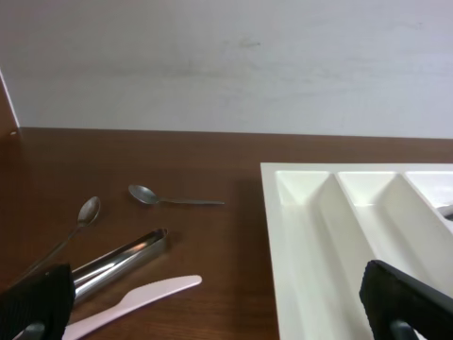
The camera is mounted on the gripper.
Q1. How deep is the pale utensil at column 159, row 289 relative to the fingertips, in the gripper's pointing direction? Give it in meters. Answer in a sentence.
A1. In the pointing direction, the distance still to close between the jaws and the pale utensil at column 159, row 289 is 0.14 m.

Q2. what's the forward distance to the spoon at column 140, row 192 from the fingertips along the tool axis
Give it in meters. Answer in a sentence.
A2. The approach depth from the fingertips to the spoon at column 140, row 192 is about 0.29 m.

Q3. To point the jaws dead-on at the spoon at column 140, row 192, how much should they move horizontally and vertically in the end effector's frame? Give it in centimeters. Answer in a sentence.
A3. In the end effector's frame, pointing the fingers straight at the spoon at column 140, row 192 calls for a shift of 11 cm to the left and 14 cm down.

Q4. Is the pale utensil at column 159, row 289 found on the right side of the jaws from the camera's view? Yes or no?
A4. No.

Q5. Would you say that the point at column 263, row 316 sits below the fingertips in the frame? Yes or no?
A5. Yes.

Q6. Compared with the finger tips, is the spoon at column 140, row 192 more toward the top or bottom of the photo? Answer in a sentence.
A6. The spoon at column 140, row 192 is closer to the top edge than the finger tips.

